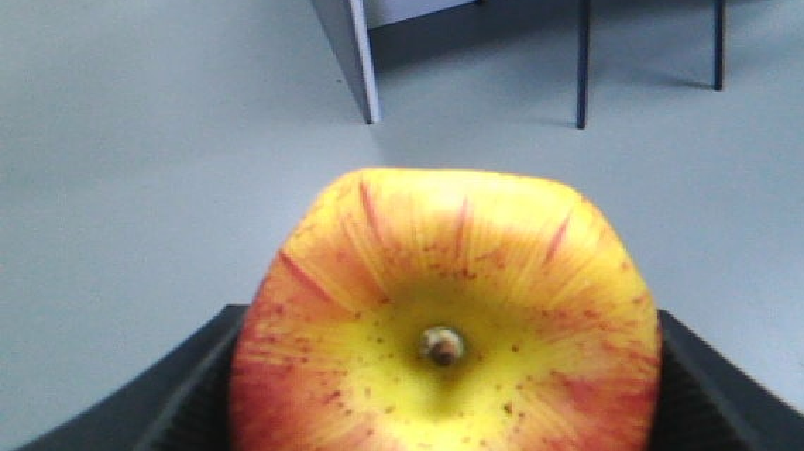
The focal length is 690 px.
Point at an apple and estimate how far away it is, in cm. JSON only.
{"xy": [446, 364], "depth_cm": 10.9}
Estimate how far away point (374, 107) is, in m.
1.569
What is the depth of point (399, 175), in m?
0.118
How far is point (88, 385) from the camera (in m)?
1.245
